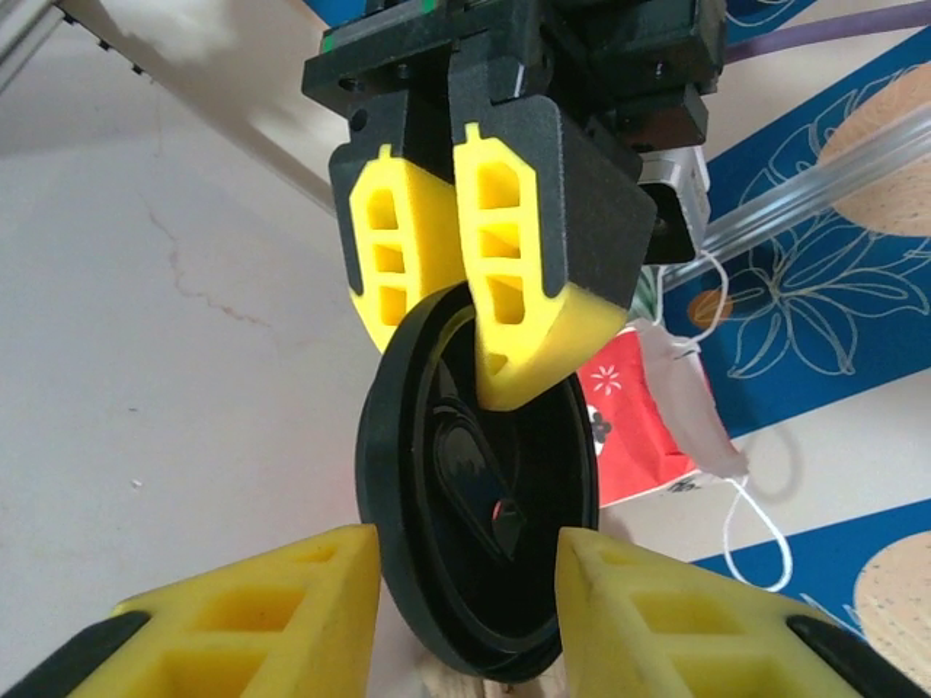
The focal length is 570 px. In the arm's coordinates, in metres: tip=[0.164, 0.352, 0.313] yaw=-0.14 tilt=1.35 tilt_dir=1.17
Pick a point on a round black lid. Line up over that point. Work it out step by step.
Round black lid: pixel (480, 493)
Going straight down, the gripper lands at: (428, 567)
Gap right in the picture ≈ 0.025 m
Gap up in the picture ≈ 0.029 m
Picture right, in the arm's axes = (cos(yaw), sin(yaw)) = (cos(-0.14), sin(-0.14)) = (0.990, -0.140)
Picture up, in the arm's axes = (-sin(yaw), cos(yaw)) = (0.140, 0.990)
Move = gap right · picture right + gap up · picture up = 0.025 · (0.990, -0.140) + 0.029 · (0.140, 0.990) = (0.029, 0.025) m
Goal = tip + move = (0.164, 0.352) + (0.029, 0.025) = (0.193, 0.377) m
Length of the move = √(0.029² + 0.025²) = 0.038 m
Lined up before moving (within 0.02 m)? 0.038 ≥ 0.02, so no
